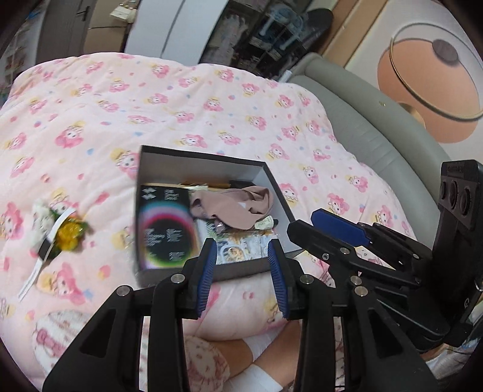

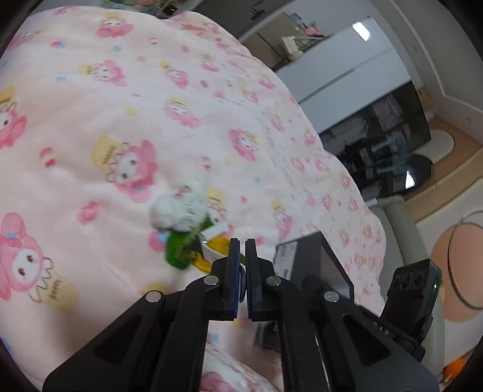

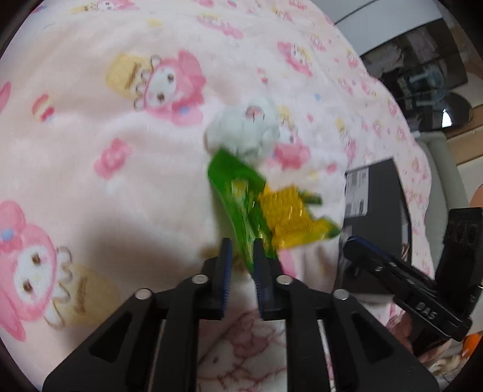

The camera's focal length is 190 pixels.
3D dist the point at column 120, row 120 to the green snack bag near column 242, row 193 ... 11.4 centimeters
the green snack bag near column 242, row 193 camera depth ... 14.2 centimeters
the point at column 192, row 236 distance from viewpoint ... 14.2 centimeters
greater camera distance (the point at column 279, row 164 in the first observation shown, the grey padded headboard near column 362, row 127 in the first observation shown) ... the grey padded headboard near column 362, row 127 in the first observation shown
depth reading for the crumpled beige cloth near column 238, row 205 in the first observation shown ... 38.9 centimeters
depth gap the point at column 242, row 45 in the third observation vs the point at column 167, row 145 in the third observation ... 6.1 centimeters
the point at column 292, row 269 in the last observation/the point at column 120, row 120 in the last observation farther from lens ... the point at column 292, row 269 in the last observation
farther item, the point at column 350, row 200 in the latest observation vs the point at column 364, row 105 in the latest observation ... the point at column 364, row 105 in the latest observation
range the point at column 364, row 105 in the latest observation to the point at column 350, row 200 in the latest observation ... 55.1 centimeters
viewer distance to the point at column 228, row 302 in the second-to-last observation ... 7.1 centimeters
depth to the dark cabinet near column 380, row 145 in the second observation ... 162.5 centimeters
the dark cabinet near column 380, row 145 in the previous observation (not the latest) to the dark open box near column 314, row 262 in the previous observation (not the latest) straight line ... 211.2 centimeters
